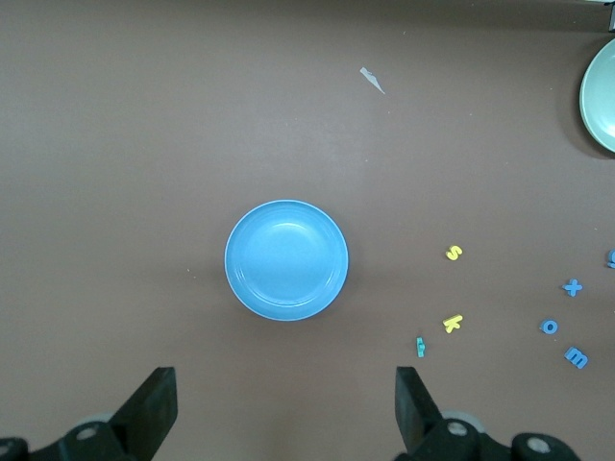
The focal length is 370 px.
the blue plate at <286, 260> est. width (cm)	20.0
